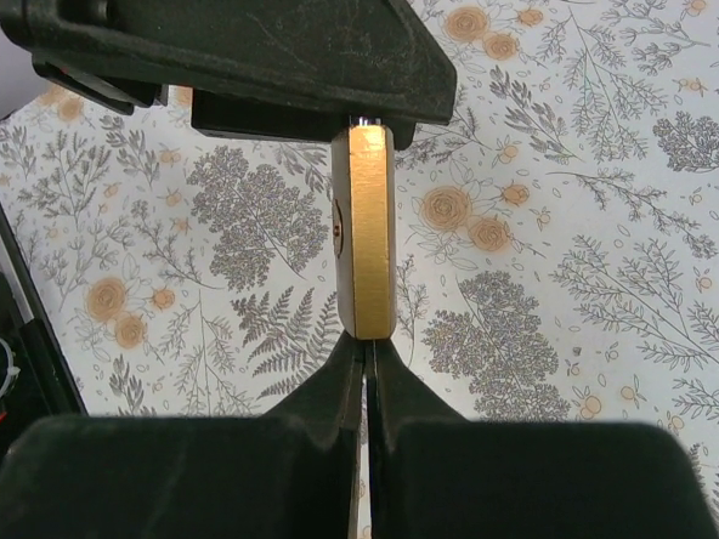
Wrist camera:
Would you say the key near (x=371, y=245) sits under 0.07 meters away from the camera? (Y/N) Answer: N
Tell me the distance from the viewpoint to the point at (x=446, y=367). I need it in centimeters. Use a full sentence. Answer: The distance between the lens and the point at (x=446, y=367) is 34.5 centimeters.
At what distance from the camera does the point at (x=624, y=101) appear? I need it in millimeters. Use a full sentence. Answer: Looking through the camera, the point at (x=624, y=101) is about 376 millimeters away.
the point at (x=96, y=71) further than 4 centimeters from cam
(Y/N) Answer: Y
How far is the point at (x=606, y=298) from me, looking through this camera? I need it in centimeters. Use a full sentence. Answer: The distance between the lens and the point at (x=606, y=298) is 33.6 centimeters.
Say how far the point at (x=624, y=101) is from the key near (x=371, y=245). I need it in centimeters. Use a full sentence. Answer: distance from the point at (x=624, y=101) to the key near (x=371, y=245) is roughly 36.4 centimeters
